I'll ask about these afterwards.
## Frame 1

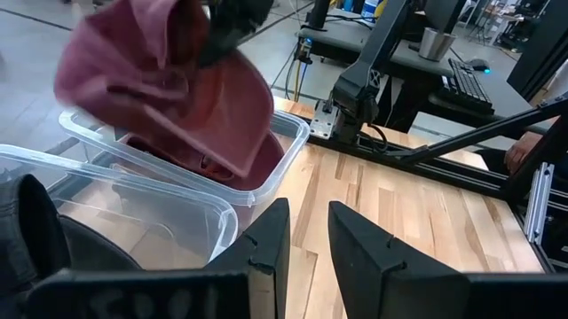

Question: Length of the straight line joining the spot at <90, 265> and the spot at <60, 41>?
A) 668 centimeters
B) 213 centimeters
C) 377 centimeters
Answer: C) 377 centimeters

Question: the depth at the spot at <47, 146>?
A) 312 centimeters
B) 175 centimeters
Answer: B) 175 centimeters

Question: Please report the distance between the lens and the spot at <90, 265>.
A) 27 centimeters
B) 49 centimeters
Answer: A) 27 centimeters

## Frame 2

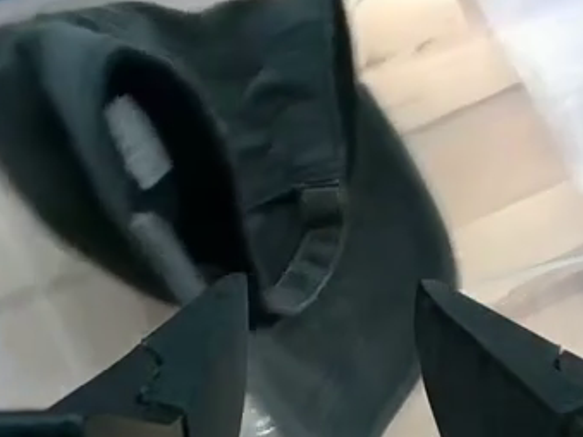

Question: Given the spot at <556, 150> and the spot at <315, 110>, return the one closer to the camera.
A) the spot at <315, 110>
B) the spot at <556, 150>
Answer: A) the spot at <315, 110>

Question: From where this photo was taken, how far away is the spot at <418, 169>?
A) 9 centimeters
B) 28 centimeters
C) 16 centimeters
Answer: B) 28 centimeters

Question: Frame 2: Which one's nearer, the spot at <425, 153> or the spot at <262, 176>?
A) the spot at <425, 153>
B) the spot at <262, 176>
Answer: B) the spot at <262, 176>

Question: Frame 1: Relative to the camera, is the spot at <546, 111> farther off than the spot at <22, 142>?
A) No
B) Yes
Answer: A) No

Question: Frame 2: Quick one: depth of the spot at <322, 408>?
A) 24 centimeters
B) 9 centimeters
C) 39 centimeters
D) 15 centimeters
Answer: A) 24 centimeters

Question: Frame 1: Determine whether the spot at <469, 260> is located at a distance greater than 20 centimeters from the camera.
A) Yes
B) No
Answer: A) Yes

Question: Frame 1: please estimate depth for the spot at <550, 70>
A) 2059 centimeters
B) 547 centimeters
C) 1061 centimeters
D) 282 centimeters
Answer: D) 282 centimeters

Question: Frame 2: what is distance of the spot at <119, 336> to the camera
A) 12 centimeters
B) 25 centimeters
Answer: B) 25 centimeters

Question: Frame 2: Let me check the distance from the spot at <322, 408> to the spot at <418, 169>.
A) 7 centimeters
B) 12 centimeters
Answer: B) 12 centimeters

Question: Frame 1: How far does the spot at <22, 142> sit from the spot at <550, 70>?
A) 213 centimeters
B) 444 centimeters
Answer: B) 444 centimeters

